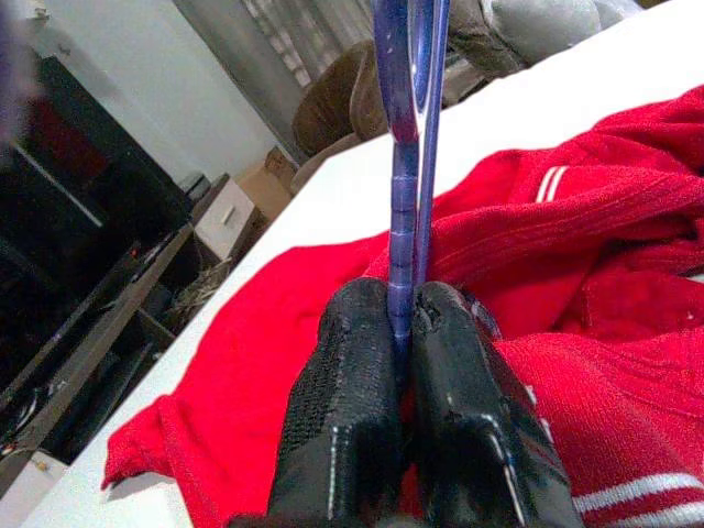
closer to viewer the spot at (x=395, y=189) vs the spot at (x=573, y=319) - The spot at (x=395, y=189).
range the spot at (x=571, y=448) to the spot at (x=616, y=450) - 0.008 m.
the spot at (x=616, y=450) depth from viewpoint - 0.083 m.
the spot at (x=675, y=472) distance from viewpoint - 0.081 m.
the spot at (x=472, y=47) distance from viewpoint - 0.942 m.
